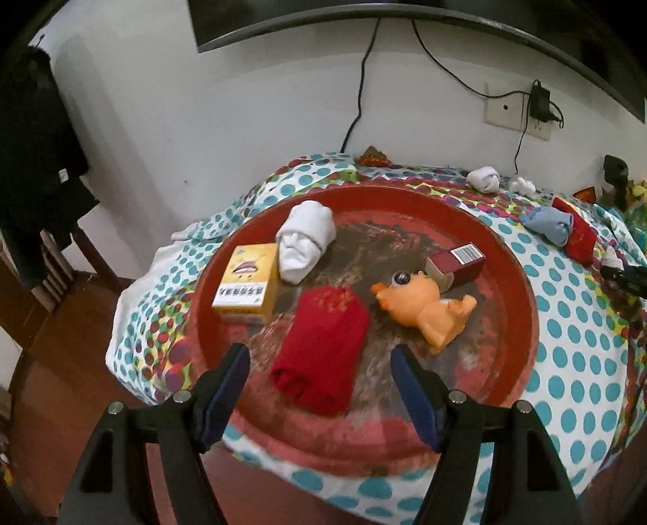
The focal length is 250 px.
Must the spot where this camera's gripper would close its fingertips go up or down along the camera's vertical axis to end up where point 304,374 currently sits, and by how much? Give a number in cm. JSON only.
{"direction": "down", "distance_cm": 2.2}

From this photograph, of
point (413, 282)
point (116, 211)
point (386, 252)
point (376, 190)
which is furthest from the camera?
point (116, 211)

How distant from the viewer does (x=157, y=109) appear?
1.385 ft

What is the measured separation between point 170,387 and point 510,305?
1.103 feet

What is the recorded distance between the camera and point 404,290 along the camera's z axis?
180mm

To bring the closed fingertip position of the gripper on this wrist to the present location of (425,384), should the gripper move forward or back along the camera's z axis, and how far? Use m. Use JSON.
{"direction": "back", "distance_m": 0.052}

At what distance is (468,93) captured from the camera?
0.967 feet

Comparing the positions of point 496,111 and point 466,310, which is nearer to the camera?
point 466,310

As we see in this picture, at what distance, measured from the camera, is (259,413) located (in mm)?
165

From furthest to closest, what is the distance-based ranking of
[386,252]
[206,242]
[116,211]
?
[116,211] → [206,242] → [386,252]

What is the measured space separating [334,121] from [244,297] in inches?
15.47

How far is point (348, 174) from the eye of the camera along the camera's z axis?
0.386 m

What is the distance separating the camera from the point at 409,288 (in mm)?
180

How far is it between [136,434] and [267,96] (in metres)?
0.539

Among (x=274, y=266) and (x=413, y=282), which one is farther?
(x=274, y=266)

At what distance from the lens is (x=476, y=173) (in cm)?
32.7

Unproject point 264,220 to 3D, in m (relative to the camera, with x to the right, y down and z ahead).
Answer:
(-0.068, -0.071, 0.296)

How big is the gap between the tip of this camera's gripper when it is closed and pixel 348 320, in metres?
0.045

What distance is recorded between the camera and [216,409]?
0.070 meters

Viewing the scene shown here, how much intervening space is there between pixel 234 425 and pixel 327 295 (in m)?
0.117

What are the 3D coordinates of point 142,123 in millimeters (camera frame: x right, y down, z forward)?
(-491, -430, 452)

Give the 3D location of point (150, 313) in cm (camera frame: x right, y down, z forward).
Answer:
(-32.1, 6.6, 38.8)

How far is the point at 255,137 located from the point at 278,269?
38.1 cm

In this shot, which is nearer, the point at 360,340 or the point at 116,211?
the point at 360,340

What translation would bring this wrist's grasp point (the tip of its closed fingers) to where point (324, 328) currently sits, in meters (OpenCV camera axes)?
(0.004, -0.001, 0.033)

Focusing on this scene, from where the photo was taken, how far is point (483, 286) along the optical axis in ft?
0.722

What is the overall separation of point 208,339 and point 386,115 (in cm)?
46.0
